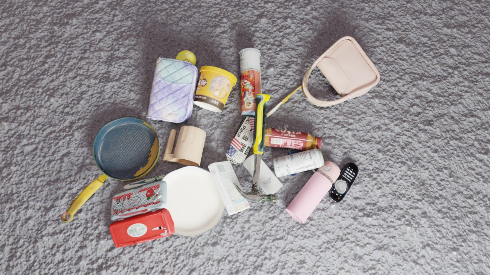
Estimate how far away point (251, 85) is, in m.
1.091
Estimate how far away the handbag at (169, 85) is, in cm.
108.2
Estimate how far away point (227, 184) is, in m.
1.014
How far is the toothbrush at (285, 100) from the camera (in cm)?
114.5
